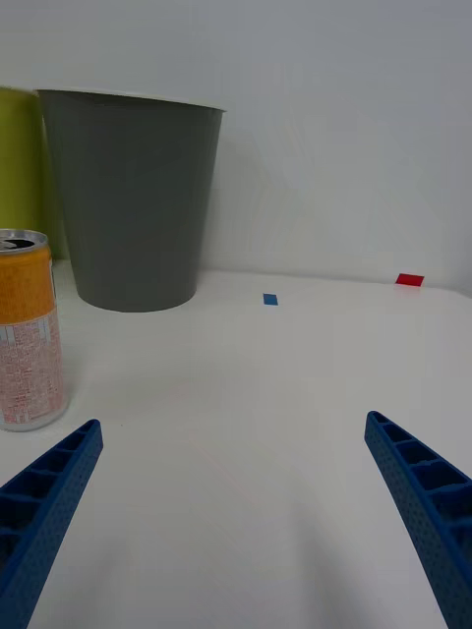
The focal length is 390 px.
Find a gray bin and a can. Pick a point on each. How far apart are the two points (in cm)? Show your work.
Gray bin: at (135, 196), depth: about 39.4 cm
Can: at (27, 330), depth: about 24.0 cm
Offset in the image plane: about 13.6 cm
Depth offset = 39.4 - 24.0 = 15.4 cm
Distance = sqrt(offset in the image plane^2 + depth offset^2) = sqrt(13.6^2 + 15.4^2) = 20.5 cm
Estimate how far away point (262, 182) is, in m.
0.571
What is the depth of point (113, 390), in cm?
32.4
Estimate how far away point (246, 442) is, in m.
0.283
